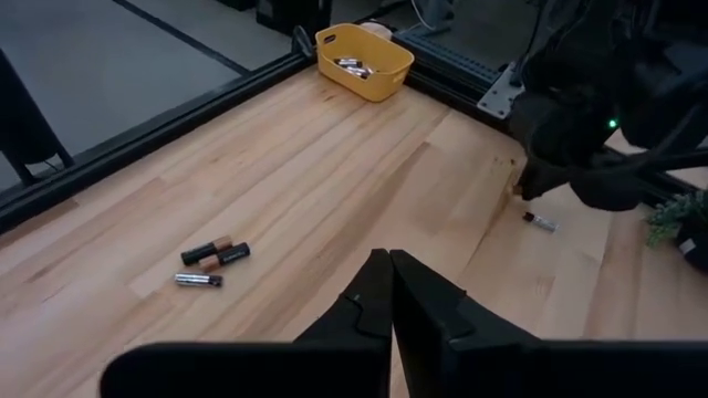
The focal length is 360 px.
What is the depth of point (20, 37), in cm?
192.8
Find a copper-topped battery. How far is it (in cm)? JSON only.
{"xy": [222, 243], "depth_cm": 36.2}
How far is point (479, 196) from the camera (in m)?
0.48
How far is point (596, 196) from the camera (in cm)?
35.2
